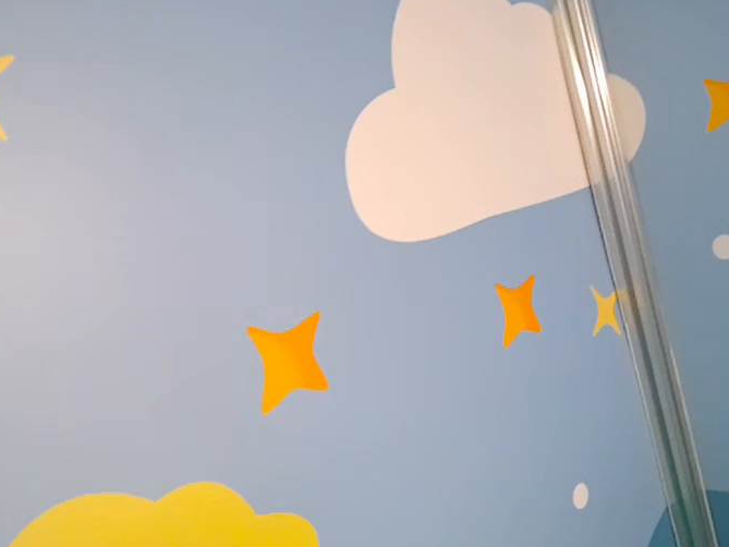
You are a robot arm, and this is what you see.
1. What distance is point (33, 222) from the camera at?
44.1 cm
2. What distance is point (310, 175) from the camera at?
55.7 cm
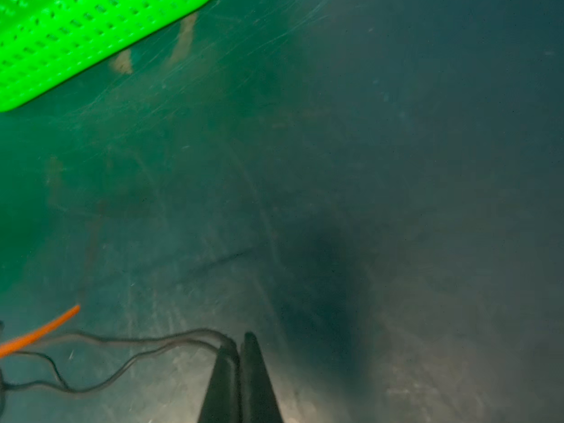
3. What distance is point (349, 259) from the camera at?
14.6 cm
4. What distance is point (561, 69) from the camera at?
14.7 cm
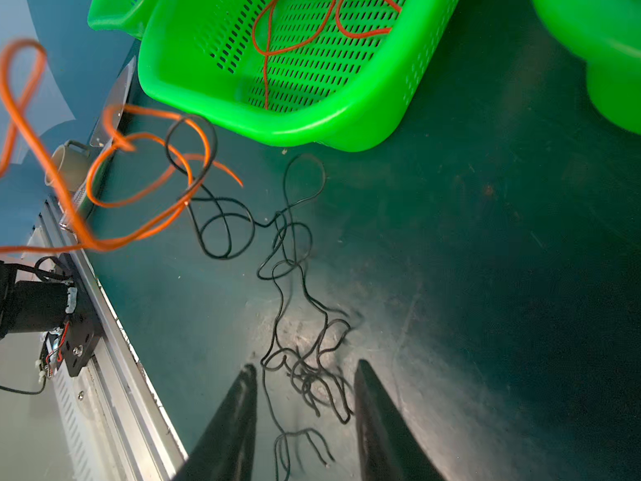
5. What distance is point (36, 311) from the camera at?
34.4 cm
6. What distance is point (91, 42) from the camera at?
49.9 cm
